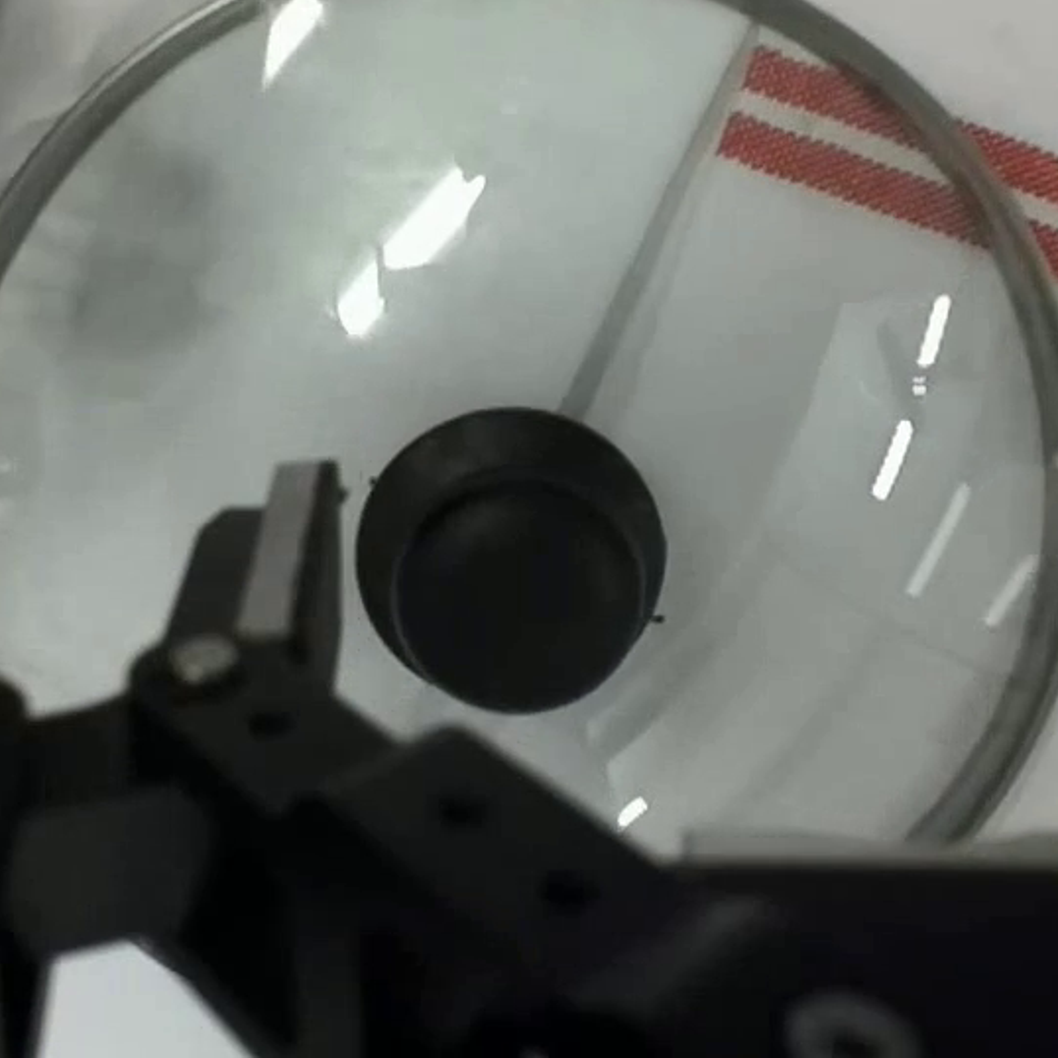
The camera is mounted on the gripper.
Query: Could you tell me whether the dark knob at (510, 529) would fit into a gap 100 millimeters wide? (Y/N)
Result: Y
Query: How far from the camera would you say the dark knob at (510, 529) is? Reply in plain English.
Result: From the viewpoint of this photo, the dark knob at (510, 529) is 251 millimeters away.
